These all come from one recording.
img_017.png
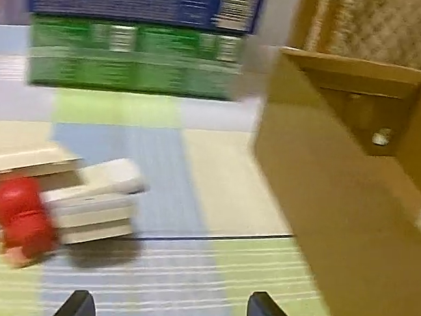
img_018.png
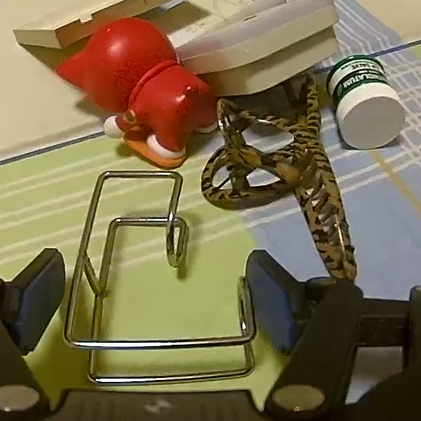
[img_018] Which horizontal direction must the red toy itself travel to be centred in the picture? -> right
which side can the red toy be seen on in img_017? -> left
